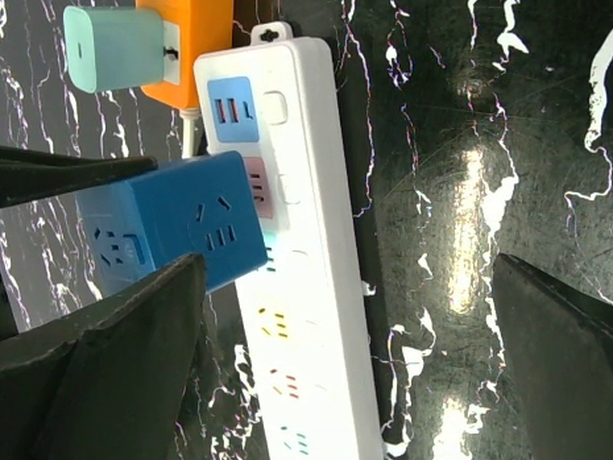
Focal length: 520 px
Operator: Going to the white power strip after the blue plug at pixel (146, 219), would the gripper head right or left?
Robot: right
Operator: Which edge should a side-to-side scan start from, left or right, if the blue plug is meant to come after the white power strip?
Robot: right
